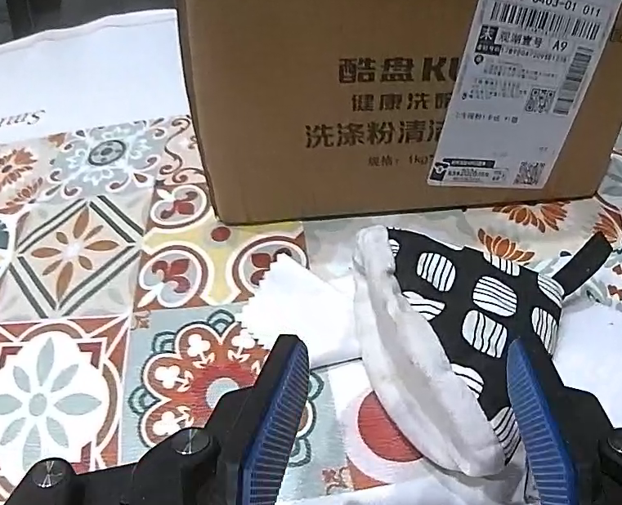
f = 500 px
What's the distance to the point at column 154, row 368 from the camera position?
Approximately 21.7 cm.
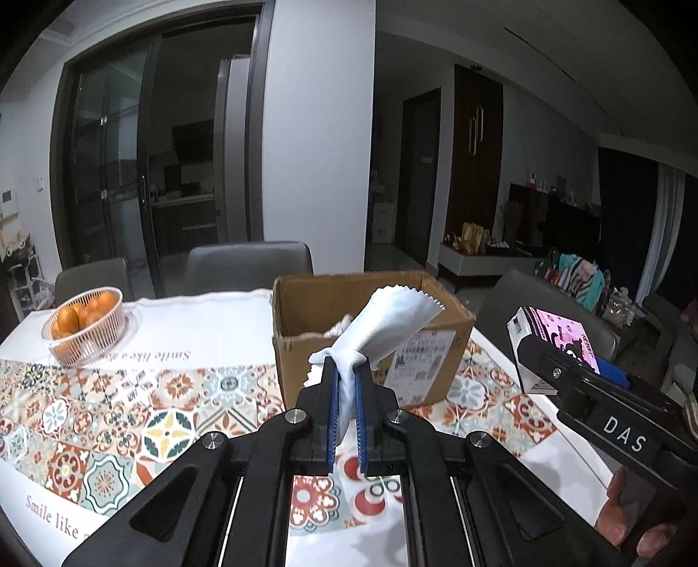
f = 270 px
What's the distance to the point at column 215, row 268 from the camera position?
Approximately 68.3 cm.
